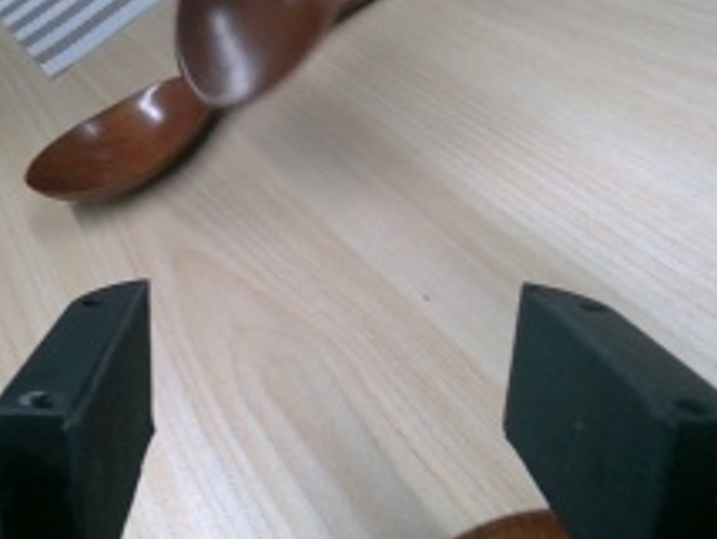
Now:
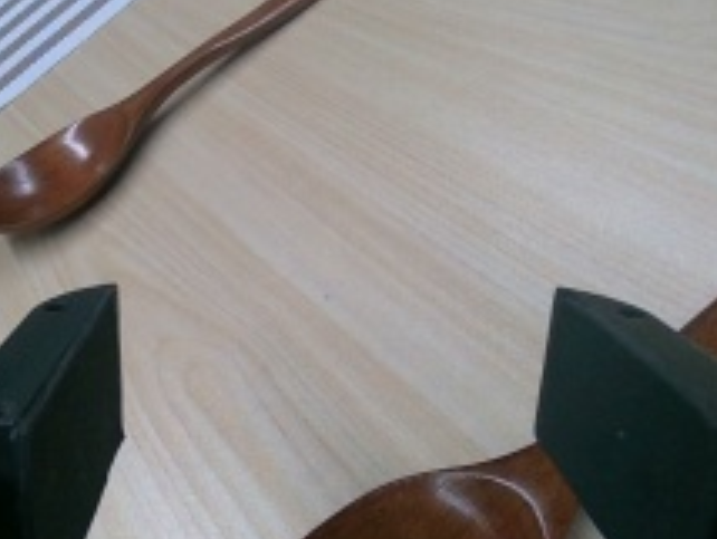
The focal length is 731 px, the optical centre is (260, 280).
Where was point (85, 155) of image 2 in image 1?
[159, 123]
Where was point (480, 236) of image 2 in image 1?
[606, 244]
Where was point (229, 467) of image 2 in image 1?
[313, 476]
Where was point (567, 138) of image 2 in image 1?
[710, 142]
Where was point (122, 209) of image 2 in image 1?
[196, 183]
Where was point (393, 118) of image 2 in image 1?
[504, 106]
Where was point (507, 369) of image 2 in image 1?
hidden
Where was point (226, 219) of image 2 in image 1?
[312, 203]
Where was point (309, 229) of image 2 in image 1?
[407, 221]
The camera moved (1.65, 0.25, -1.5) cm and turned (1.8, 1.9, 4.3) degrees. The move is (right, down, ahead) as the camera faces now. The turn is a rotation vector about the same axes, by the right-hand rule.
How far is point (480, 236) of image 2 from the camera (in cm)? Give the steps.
In image 1: (606, 244)
Lens distortion: small
With the camera's turn undone = (606, 244) rotated by (-1.8, -1.9, -4.3) degrees = (574, 243)
Disparity in x = 574 - 480 = 94 px
Pixels from centre = 574 - 260 = 314 px
Depth = (focal length × move right - pixels from centre × move ahead) / disparity = (731 × 1.65 - 314 × (-1.5)) / 94 = (1206.15 - (-471)) / 94 = 1677.15 / 94 = 17.8 cm
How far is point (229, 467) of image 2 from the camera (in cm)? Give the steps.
In image 1: (313, 476)
Lens distortion: small
With the camera's turn undone = (313, 476) rotated by (-1.8, -1.9, -4.3) degrees = (305, 497)
Disparity in x = 305 - 229 = 76 px
Pixels from centre = 305 - 260 = 45 px
Depth = (focal length × move right - pixels from centre × move ahead) / disparity = (731 × 1.65 - 45 × (-1.5)) / 76 = (1206.15 - (-67.5)) / 76 = 1273.65 / 76 = 16.8 cm
